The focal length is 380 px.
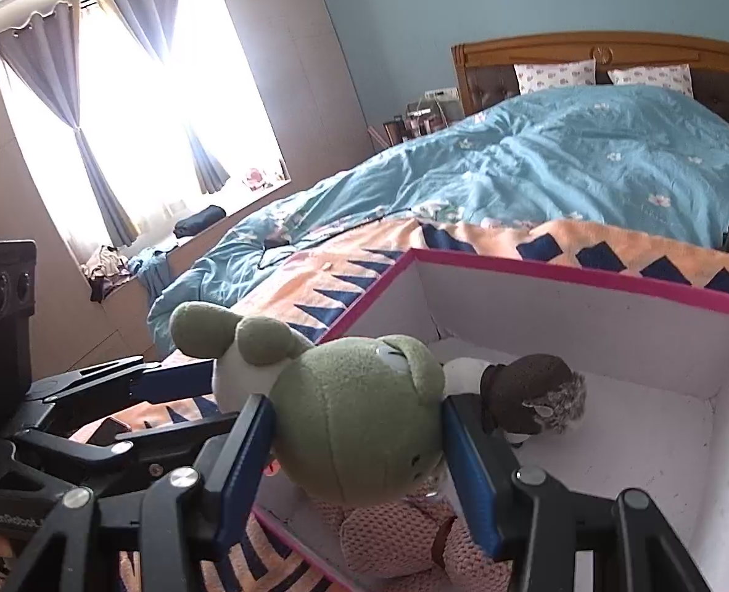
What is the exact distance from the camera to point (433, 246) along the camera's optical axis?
1.803ft

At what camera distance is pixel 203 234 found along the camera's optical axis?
2095mm

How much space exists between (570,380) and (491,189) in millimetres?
748

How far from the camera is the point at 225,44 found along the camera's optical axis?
201.3 cm

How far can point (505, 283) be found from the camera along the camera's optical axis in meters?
0.28

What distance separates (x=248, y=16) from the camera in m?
1.92

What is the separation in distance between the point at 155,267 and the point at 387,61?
2033 millimetres

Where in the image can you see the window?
[141, 106]

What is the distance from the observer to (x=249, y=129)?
2338mm

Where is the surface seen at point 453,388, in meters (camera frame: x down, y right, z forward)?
(0.067, 0.065, 0.265)

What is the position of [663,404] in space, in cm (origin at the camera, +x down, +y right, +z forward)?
(8.4, 24.1, 22.5)

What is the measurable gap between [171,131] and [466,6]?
197.2 cm

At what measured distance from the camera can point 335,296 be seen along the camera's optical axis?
514mm

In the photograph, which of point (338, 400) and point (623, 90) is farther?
point (623, 90)

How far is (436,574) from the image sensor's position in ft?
0.59

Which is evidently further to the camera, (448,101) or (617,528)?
(448,101)

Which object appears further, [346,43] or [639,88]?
[346,43]

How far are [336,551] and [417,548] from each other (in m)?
0.08
